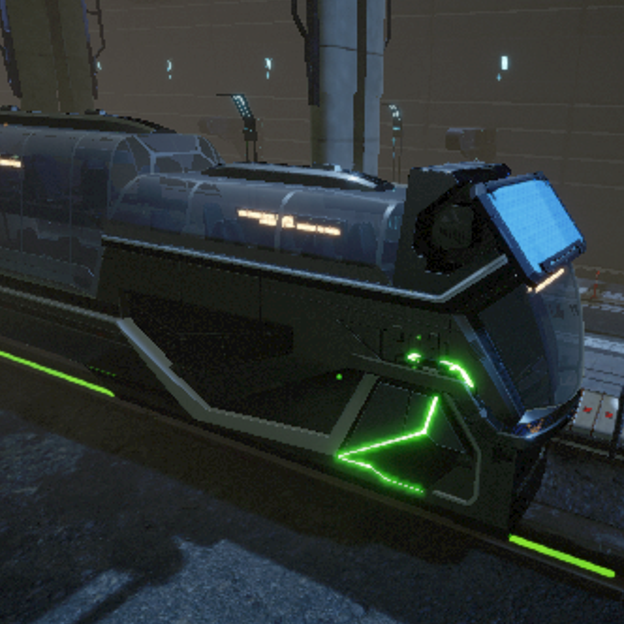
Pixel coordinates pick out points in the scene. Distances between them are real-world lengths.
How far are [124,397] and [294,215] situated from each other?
6.24 metres

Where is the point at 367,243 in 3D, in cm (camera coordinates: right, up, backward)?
(97, 110, -990)

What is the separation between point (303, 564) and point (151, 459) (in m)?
4.37

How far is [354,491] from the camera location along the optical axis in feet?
34.3

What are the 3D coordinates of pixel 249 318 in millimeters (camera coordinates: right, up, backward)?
(-874, -122, -9227)

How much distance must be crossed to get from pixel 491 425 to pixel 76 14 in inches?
725

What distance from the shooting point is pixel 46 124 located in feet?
41.9

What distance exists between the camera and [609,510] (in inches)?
362

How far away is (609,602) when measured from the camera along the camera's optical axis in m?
7.88

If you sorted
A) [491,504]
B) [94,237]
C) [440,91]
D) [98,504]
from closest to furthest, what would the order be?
1. [491,504]
2. [98,504]
3. [94,237]
4. [440,91]

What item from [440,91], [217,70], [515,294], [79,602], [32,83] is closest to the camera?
[515,294]

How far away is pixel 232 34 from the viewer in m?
30.4

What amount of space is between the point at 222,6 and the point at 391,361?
2749 cm

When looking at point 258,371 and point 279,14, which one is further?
point 279,14

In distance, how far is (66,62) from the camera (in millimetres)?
19605

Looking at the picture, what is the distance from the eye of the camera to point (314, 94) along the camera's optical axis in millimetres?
12833

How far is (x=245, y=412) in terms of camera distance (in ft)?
33.4

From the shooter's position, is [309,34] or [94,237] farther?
[94,237]

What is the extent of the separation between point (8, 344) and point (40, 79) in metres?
8.02

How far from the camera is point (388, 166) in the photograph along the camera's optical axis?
1072 inches

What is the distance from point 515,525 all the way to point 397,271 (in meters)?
4.15

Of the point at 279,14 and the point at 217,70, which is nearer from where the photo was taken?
the point at 279,14

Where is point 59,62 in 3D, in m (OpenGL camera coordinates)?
(-7.38, 7.41, -19.81)
